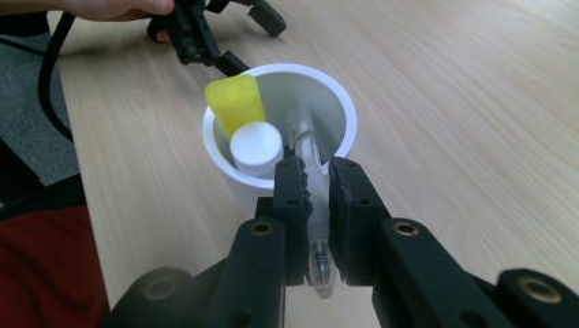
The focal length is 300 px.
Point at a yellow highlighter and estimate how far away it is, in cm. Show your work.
Pixel: (232, 93)
Opposite edges: (215, 113), (259, 91)
Apparent size = √((259 − 215)² + (113 − 91)²) = 49 px
Physical size ≈ 2.3 cm
Depth = focal length × physical size ÷ apparent size = 300 × 2.3 ÷ 49 = 14.1 cm
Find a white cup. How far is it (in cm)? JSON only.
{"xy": [294, 85], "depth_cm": 19.1}
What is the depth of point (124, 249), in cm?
22.9
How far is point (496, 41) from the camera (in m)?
0.323
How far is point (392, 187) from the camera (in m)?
0.244
